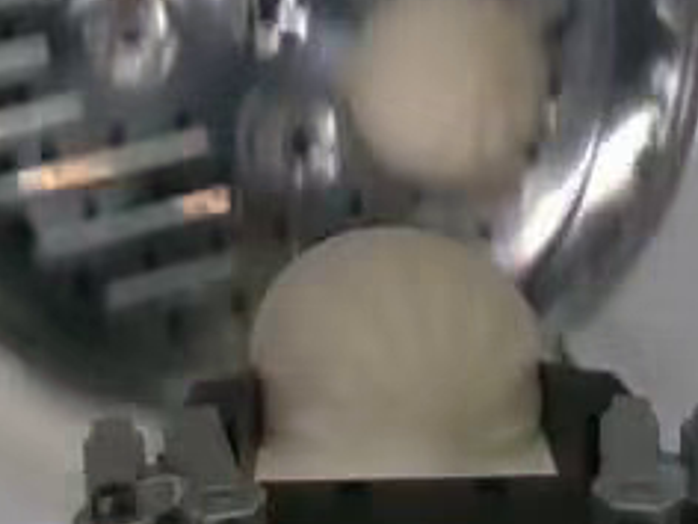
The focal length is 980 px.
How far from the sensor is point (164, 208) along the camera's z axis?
363 mm

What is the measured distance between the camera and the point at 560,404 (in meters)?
0.225

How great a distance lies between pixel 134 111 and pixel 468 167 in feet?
0.416

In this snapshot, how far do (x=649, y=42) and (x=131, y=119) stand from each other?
187 mm

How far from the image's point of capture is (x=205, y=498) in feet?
0.523

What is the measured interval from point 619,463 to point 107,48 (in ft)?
0.846

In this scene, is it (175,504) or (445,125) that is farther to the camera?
(445,125)

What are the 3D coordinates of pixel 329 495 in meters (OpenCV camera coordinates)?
(-0.003, 0.039, 0.170)

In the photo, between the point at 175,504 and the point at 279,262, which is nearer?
the point at 175,504

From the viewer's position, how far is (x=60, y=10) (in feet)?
1.167

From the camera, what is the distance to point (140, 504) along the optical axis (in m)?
0.158

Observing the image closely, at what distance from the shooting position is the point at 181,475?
169 mm

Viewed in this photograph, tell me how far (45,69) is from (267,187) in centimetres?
9.2

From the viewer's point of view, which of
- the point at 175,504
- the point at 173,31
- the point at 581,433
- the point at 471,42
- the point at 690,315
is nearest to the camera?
the point at 175,504

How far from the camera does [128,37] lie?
0.360 m

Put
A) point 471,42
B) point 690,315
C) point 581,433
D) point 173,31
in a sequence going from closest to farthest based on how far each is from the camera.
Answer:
point 581,433, point 471,42, point 173,31, point 690,315

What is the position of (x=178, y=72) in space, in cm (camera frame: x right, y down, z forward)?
(-6.4, -7.1, 36.4)

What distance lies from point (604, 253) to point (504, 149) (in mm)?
48

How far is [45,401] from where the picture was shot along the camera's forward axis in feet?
0.996

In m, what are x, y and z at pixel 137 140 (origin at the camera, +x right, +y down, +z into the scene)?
(-0.078, -0.045, 0.361)

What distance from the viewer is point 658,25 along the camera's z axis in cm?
31.9

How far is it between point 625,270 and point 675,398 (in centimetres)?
26.6

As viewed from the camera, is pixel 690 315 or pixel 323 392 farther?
pixel 690 315
